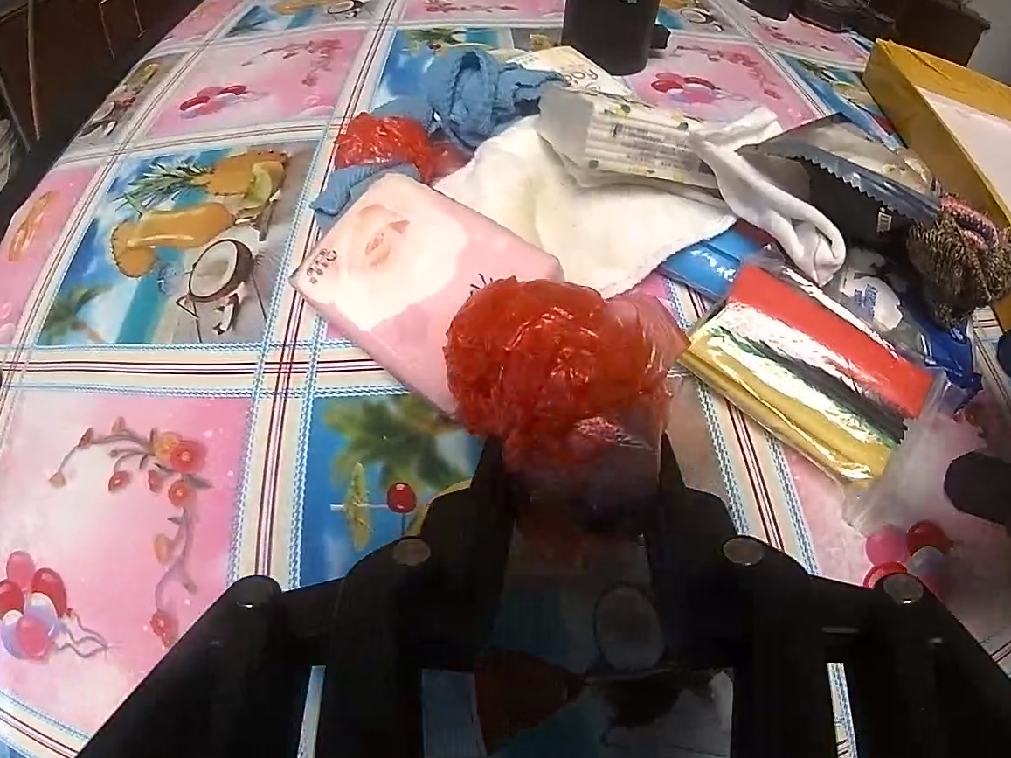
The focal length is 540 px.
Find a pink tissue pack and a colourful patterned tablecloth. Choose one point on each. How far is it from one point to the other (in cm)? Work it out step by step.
Pink tissue pack: pixel (419, 269), depth: about 15.5 cm
Colourful patterned tablecloth: pixel (164, 480), depth: about 12.8 cm
Difference in the image plane: about 10.6 cm
Depth difference = 15.5 - 12.8 = 2.7 cm
Distance = sqrt(difference in the image plane^2 + depth difference^2) = sqrt(10.6^2 + 2.7^2) = 10.9 cm
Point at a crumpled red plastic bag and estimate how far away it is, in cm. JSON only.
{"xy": [554, 366], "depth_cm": 10.6}
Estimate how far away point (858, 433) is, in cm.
15.0
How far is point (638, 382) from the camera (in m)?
0.109
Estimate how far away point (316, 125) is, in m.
0.246
